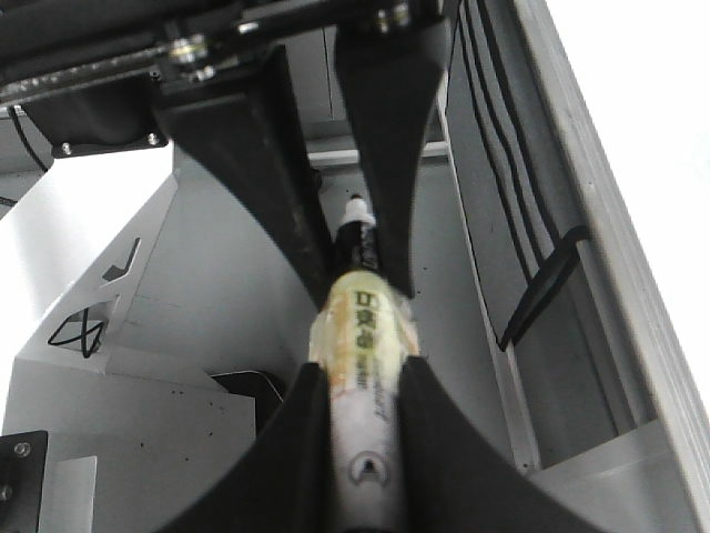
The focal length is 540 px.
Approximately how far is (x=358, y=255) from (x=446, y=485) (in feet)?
0.254

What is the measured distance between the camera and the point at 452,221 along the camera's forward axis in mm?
1276

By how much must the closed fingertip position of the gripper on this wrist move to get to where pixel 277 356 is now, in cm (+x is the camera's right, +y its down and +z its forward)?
(-17.5, 18.6, 104.1)

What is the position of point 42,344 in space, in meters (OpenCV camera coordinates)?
(-0.262, 0.074, 0.454)

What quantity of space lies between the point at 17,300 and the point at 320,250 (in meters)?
0.409

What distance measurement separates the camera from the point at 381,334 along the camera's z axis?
11.5cm

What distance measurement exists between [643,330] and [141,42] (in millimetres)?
257

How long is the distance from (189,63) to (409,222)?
0.059 meters

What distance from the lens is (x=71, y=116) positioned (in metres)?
0.423

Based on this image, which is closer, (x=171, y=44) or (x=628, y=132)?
(x=171, y=44)

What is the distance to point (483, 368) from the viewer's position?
1105 mm

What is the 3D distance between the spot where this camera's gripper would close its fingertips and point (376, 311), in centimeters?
2.0

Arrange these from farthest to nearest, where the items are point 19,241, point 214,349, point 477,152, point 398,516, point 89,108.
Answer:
point 214,349 → point 477,152 → point 19,241 → point 89,108 → point 398,516

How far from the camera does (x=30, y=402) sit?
442 mm

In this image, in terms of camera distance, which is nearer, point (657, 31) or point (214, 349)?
point (657, 31)

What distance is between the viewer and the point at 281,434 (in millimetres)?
83

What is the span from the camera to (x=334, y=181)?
1.379 m

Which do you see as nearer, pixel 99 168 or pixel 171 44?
pixel 171 44

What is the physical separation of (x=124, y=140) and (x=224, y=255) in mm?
857

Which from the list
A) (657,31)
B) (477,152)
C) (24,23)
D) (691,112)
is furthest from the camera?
(477,152)

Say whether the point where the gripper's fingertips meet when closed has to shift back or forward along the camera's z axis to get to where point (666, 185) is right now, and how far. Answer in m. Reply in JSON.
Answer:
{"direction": "forward", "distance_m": 0.161}

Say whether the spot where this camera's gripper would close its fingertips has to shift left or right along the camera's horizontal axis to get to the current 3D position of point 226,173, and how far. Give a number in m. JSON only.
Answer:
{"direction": "left", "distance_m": 0.029}

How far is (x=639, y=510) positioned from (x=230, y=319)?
0.961 meters

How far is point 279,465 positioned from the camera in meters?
0.075

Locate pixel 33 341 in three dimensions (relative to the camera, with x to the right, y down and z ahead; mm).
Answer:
(-262, 70, 442)

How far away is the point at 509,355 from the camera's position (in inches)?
25.96

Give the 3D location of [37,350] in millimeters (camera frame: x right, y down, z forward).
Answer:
(-265, 79, 451)
